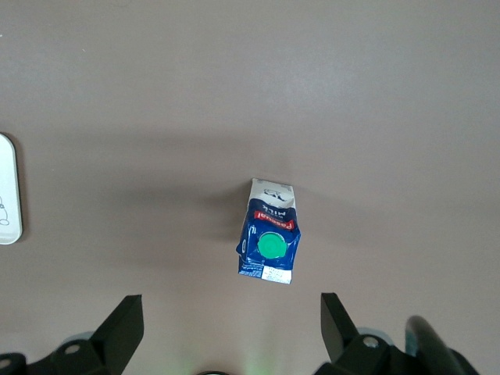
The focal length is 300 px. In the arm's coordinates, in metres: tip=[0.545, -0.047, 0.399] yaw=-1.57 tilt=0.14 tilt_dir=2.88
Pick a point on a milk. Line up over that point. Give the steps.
Milk: at (269, 231)
Going straight down, the gripper lands at: (251, 165)
Gap right in the image: about 0.027 m
Gap up in the image: about -0.050 m
Image right, in the arm's axes = (cos(yaw), sin(yaw)) = (cos(-1.57), sin(-1.57)) = (0.001, -1.000)
Image up, in the arm's axes = (-sin(yaw), cos(yaw)) = (1.000, 0.001)
Move = gap right * image right + gap up * image up = 0.027 * (0.001, -1.000) + (-0.050) * (1.000, 0.001) = (-0.050, -0.027) m
Target = tip + move = (0.545, -0.047) + (-0.050, -0.027) = (0.495, -0.074) m
Distance to move = sqrt((-0.050)^2 + (-0.027)^2) = 0.057 m
Lined up before moving (within 0.02 m)? 0.057 >= 0.02, so no
